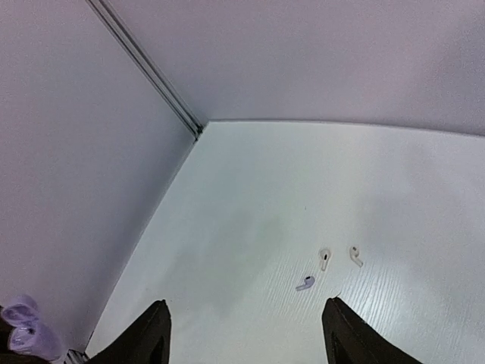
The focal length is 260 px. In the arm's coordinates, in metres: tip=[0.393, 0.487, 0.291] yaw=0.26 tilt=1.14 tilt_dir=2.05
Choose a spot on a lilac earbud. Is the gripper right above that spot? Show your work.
Lilac earbud: at (311, 280)
Where the gripper would land: (336, 334)
Gap right in the picture ~ -0.027 m
Gap up in the picture ~ 0.087 m
Picture right, in the arm's axes = (cos(yaw), sin(yaw)) = (cos(0.26), sin(0.26)) = (0.966, 0.257)
Picture up, in the arm's axes = (-sin(yaw), cos(yaw)) = (-0.257, 0.966)
Move = gap right * picture right + gap up * picture up = -0.027 * (0.966, 0.257) + 0.087 * (-0.257, 0.966) = (-0.048, 0.077) m
New position = tip + move = (0.393, 0.487) + (-0.048, 0.077) = (0.345, 0.564) m
Length of the move = sqrt((-0.048)**2 + 0.077**2) = 0.091 m
Lined up (within 0.02 m)? 0.091 >= 0.02, so no
